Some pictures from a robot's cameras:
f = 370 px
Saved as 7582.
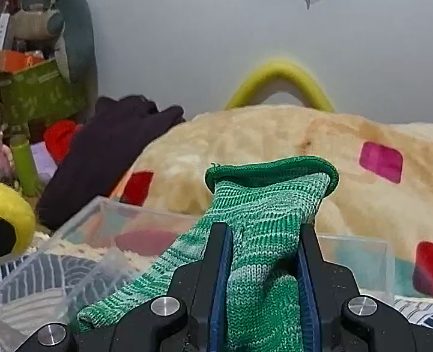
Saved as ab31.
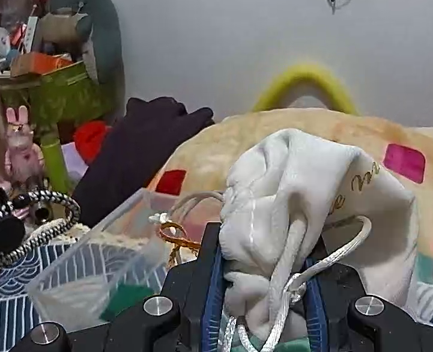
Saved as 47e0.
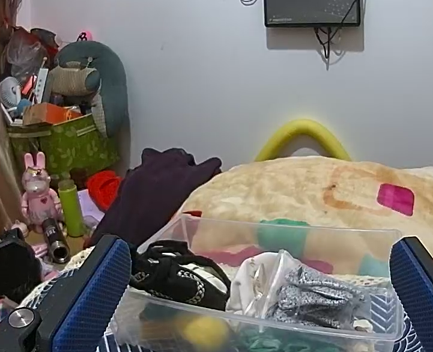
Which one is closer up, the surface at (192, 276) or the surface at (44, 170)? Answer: The surface at (192, 276) sits closer.
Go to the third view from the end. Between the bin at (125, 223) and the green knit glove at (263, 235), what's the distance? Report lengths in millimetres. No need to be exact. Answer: Close to 233 millimeters.
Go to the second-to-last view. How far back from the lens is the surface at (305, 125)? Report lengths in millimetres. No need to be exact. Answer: Somewhere near 747 millimeters.
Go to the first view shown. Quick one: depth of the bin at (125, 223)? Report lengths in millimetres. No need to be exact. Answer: About 330 millimeters.
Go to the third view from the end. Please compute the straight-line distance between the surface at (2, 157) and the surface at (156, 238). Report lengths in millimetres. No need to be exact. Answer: Best guess: 878 millimeters.
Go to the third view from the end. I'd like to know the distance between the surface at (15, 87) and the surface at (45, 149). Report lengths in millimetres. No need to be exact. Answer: About 464 millimeters, straight-line.
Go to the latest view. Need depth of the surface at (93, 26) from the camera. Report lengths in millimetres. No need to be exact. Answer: Roughly 1817 millimeters from the viewpoint.
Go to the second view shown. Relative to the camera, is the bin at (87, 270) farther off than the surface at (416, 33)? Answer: no
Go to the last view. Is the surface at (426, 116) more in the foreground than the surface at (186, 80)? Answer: yes
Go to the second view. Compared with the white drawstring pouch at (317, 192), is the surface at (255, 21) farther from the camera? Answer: yes
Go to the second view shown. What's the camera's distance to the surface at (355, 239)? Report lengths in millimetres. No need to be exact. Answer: Its depth is about 102 millimeters.
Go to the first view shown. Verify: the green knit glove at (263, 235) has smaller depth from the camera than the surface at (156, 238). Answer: yes
